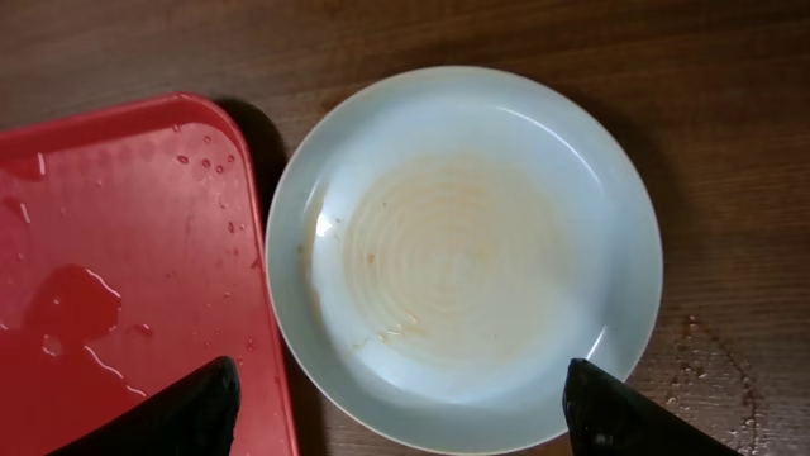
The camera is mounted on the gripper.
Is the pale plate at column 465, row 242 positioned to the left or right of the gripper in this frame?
right
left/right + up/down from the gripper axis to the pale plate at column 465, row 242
3.2 cm right and 2.5 cm down
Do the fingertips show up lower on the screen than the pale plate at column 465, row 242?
yes
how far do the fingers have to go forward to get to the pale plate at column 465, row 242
11.9 cm
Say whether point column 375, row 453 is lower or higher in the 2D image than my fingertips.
lower
